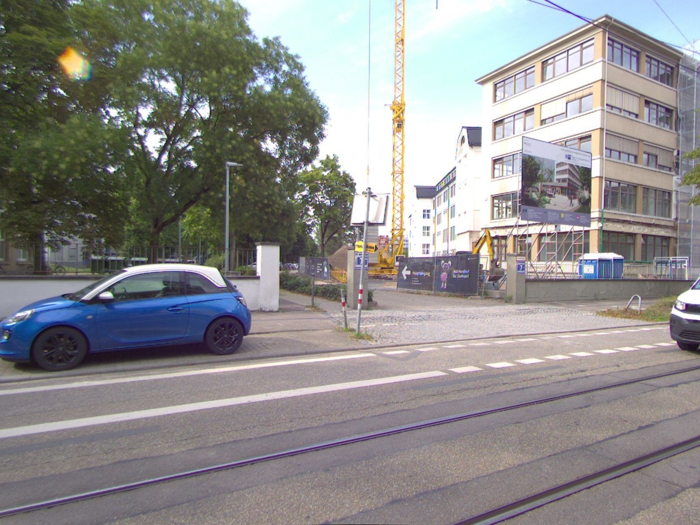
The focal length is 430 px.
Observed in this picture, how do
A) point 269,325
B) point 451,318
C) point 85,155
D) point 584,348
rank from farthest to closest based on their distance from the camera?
point 85,155, point 451,318, point 269,325, point 584,348

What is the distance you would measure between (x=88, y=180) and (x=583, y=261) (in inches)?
905

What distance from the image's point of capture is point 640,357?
7.13 metres

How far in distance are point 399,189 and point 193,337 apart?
3767 centimetres

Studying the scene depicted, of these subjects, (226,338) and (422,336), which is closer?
(226,338)

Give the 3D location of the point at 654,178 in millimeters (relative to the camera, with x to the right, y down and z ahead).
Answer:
(28161, -7462, 39271)

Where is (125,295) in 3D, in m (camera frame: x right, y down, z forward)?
(-3.45, 0.50, 6.72)

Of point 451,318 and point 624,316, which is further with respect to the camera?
point 624,316

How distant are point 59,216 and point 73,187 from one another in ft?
6.40

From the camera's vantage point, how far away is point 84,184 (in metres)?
15.5

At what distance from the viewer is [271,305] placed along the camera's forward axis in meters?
12.5

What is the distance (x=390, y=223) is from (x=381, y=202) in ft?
109

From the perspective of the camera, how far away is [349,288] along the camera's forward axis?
546 inches

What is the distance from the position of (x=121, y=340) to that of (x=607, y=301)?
18.4m

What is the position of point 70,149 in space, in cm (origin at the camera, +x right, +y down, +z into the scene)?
(-949, -368, 1489)

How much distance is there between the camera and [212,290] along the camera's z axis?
738cm

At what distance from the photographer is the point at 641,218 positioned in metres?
38.3

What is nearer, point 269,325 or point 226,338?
point 226,338

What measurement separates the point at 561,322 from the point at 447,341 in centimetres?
541

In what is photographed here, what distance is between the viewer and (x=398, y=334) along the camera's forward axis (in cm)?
937

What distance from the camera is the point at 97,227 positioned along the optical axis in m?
17.2

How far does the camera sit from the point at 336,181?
4232 cm

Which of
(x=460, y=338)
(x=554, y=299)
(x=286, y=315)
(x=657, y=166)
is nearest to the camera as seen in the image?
(x=460, y=338)
